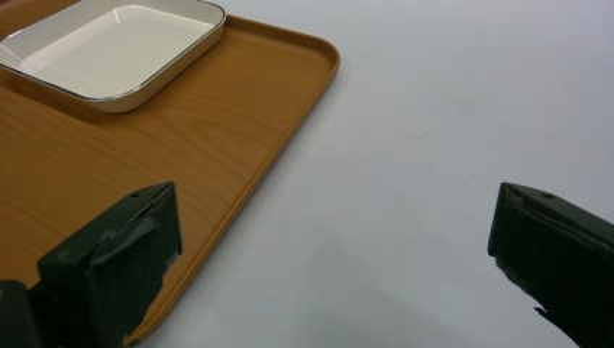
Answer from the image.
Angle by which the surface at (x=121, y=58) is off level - 2 deg
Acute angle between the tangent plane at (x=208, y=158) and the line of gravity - 90 deg
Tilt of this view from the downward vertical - 35 deg
